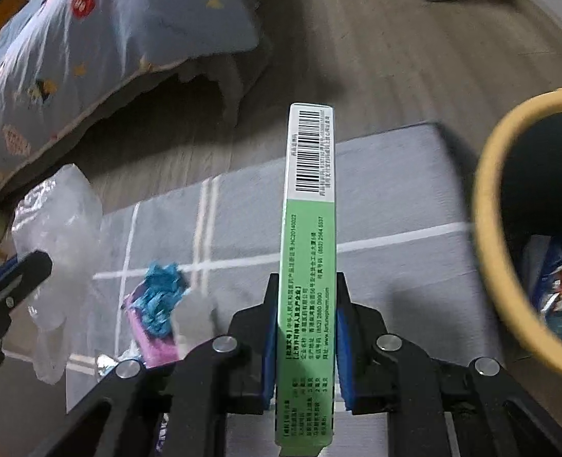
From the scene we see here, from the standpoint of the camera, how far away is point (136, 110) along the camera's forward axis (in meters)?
0.984

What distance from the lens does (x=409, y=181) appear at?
25.8cm

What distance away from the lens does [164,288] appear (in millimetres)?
297

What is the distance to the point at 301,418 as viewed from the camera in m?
0.088

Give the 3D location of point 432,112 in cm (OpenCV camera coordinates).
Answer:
(29.4, -22.4, 53.4)

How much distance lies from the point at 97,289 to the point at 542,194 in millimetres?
588

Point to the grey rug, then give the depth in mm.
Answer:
(392, 201), 258 mm

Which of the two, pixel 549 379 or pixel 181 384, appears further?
pixel 549 379

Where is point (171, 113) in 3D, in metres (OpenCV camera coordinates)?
(-0.339, -0.343, 0.874)

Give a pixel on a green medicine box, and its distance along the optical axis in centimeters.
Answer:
(307,252), 10.4 centimeters

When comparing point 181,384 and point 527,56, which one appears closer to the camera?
point 181,384

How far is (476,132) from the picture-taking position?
1.578 ft

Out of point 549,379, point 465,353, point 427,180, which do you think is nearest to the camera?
point 465,353

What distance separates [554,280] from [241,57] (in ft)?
2.535

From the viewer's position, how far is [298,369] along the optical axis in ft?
0.303

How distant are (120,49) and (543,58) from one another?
0.985 m

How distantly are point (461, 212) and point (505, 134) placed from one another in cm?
7.7

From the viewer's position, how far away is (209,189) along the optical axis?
35.3cm

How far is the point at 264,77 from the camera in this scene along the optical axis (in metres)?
0.769
